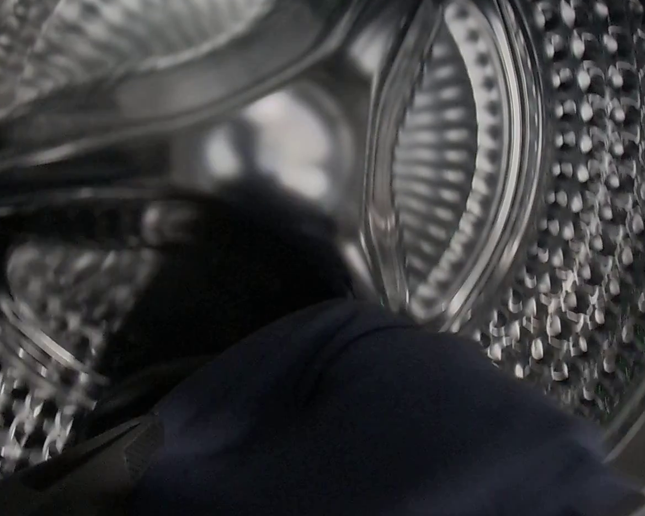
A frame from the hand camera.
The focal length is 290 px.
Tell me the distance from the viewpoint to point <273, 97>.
134 millimetres

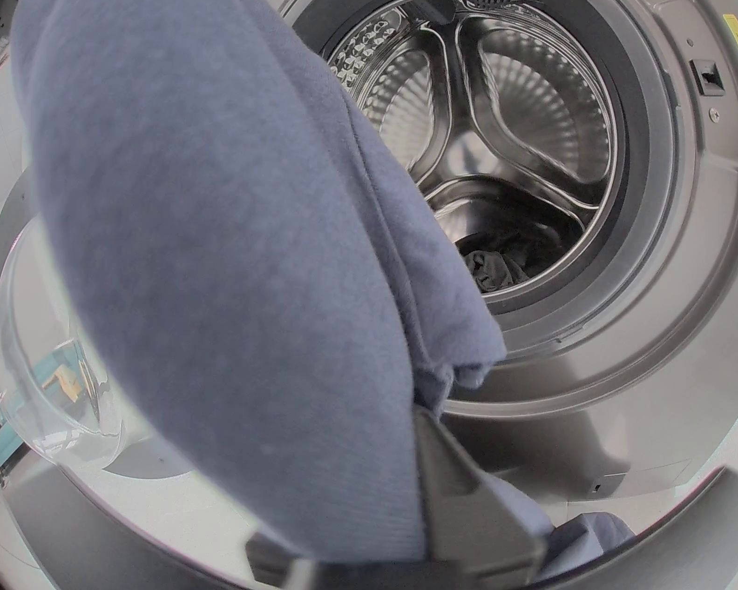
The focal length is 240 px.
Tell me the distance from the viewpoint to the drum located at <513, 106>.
272 millimetres

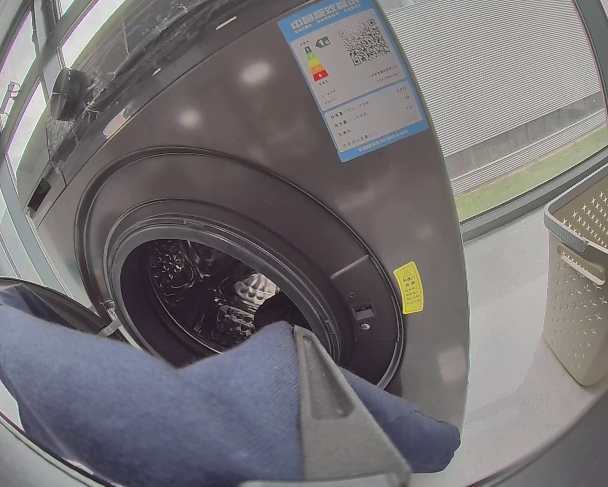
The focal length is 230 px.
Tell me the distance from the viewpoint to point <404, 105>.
134 millimetres

